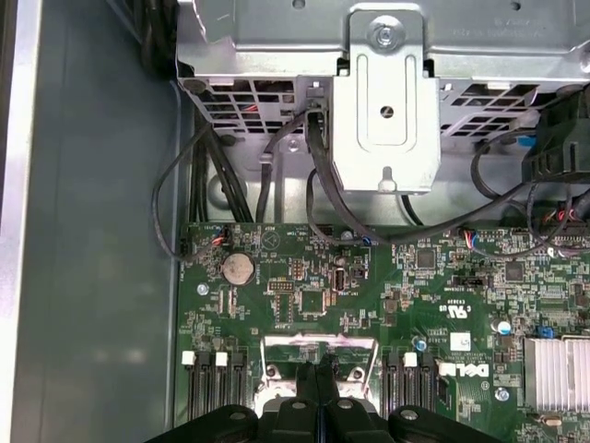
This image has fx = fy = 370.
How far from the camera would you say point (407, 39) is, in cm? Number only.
16.8
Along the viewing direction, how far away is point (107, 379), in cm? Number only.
15.8
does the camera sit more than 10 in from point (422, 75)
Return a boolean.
False
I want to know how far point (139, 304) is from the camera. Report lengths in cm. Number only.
19.3
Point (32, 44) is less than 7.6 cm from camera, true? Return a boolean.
False
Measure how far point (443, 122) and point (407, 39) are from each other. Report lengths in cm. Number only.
7.5
